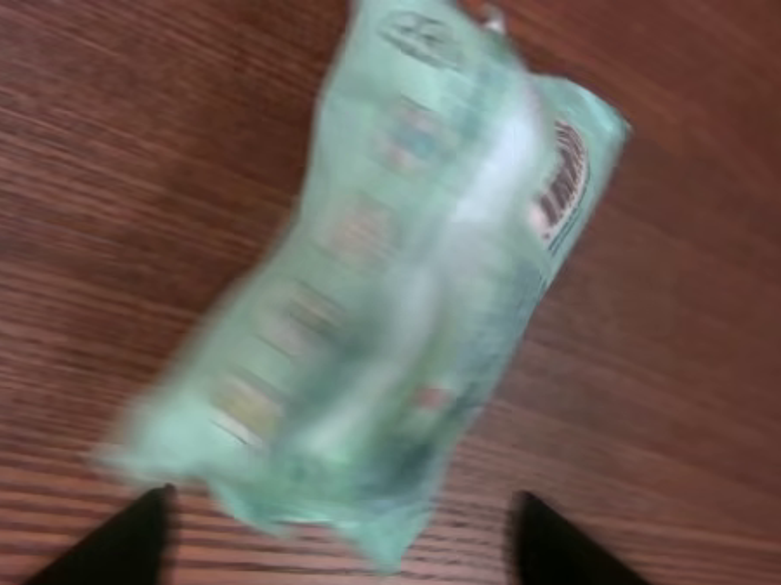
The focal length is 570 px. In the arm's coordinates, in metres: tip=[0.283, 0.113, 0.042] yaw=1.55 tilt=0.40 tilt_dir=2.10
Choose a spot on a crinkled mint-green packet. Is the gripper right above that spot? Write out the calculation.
Crinkled mint-green packet: at (304, 414)
Spot straight below the gripper: (291, 439)
Error right in the image ≈ 0.004 m
Error up in the image ≈ 0.005 m
Image right, in the arm's axes = (cos(yaw), sin(yaw)) = (cos(1.55), sin(1.55)) = (0.021, 1.000)
Image up, in the arm's axes = (-sin(yaw), cos(yaw)) = (-1.000, 0.021)
Move = error right × image right + error up × image up = 0.004 × (0.021, 1.000) + 0.005 × (-1.000, 0.021) = (-0.005, 0.004) m
Target = tip + move = (0.283, 0.113) + (-0.005, 0.004) = (0.278, 0.117) m
Distance to move = √((-0.005)² + 0.004²) = 0.006 m
Lined up (within 0.02 m)? 0.006 < 0.02, so yes
